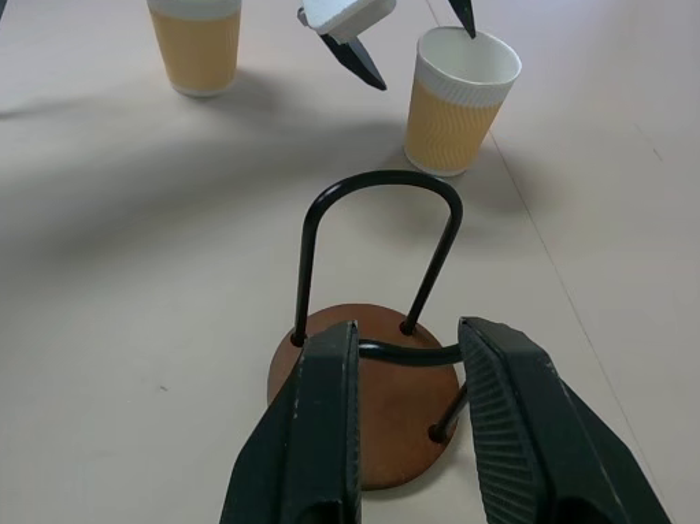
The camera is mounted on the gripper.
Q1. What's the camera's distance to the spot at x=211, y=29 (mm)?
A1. 398 mm

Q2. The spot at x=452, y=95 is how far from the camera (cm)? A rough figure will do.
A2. 36 cm

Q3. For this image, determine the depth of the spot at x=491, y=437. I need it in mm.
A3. 81 mm

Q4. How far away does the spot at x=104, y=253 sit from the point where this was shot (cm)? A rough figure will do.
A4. 34 cm

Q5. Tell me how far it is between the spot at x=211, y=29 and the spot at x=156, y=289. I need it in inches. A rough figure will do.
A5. 8 in

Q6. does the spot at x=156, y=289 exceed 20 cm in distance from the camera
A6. Yep

